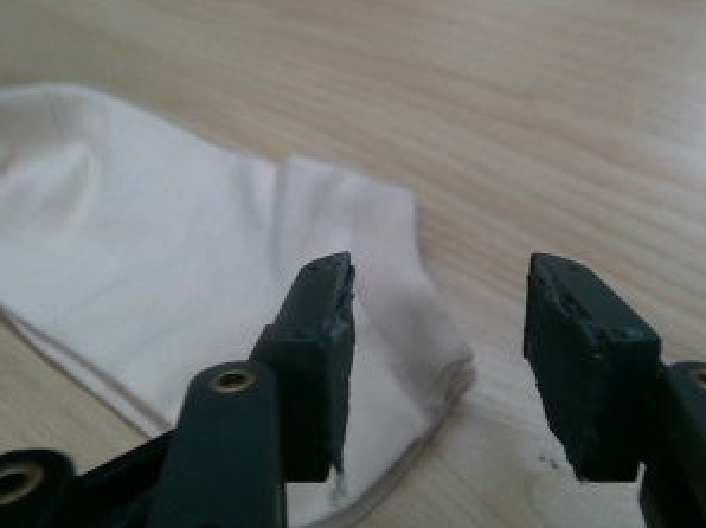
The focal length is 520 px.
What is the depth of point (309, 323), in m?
0.07
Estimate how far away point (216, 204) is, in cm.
17.5
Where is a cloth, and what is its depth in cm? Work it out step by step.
Location: (133, 235)
Edges: (95, 392), (269, 164)
Apparent size = sqrt((269 - 95)^2 + (392 - 164)^2) = 287 px
Physical size ≈ 9.0 cm
Depth = focal length * physical size / apparent size = 520 * 9.0 / 287 = 16.3 cm
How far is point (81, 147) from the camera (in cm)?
19.4
